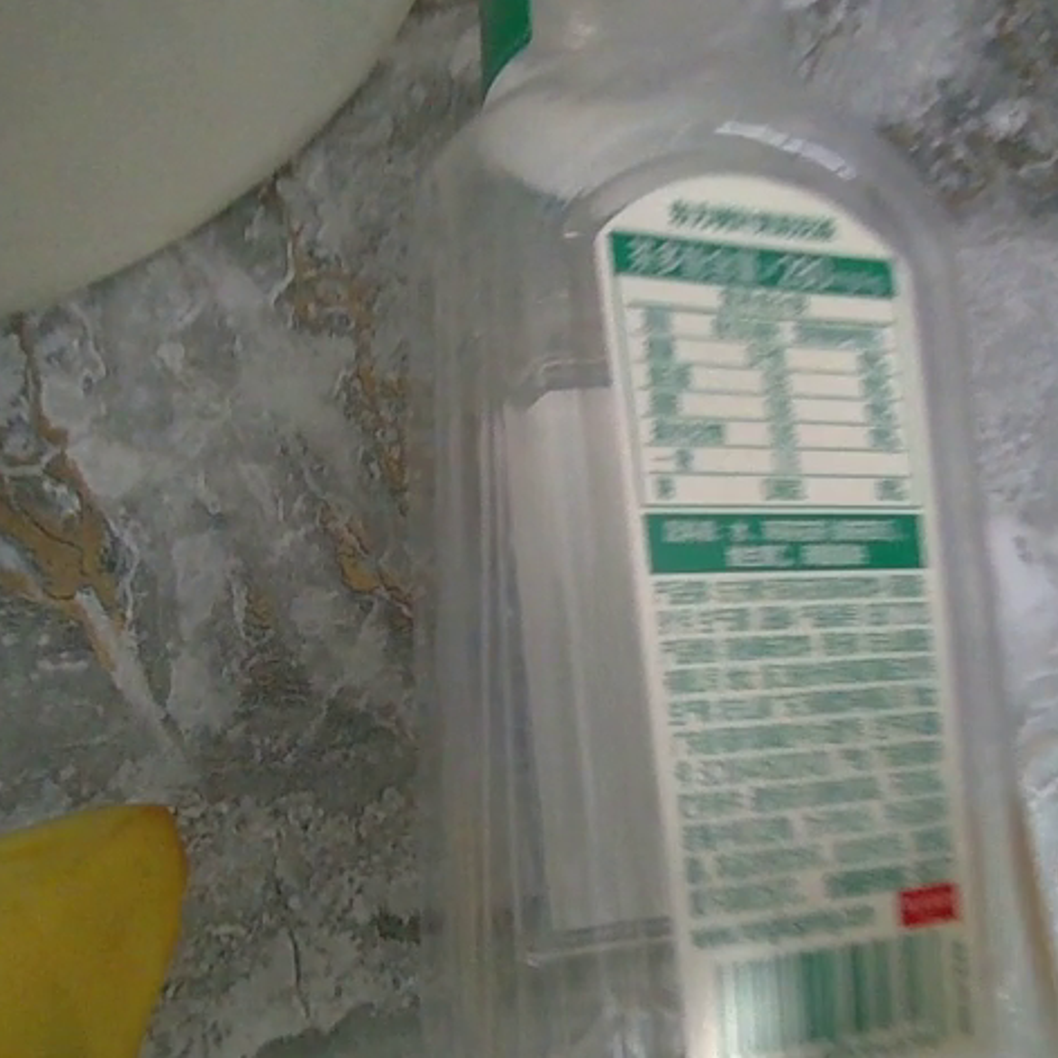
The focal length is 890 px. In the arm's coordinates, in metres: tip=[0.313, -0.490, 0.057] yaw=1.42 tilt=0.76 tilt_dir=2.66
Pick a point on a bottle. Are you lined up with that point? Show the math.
Bottle: pixel (722, 800)
Spot straight below the gripper: (618, 851)
Gap right in the image ≈ -0.001 m
Gap up in the image ≈ 0.007 m
Image right, in the arm's axes = (cos(yaw), sin(yaw)) = (cos(1.42), sin(1.42)) = (0.150, 0.989)
Image up, in the arm's axes = (-sin(yaw), cos(yaw)) = (-0.989, 0.150)
Move = gap right × image right + gap up × image up = -0.001 × (0.150, 0.989) + 0.007 × (-0.989, 0.150) = (-0.007, 0.000) m
Target = tip + move = (0.313, -0.490) + (-0.007, 0.000) = (0.306, -0.490) m
Length of the move = √((-0.007)² + 0.000²) = 0.007 m
Lined up (within 0.02 m)? 0.007 < 0.02, so yes
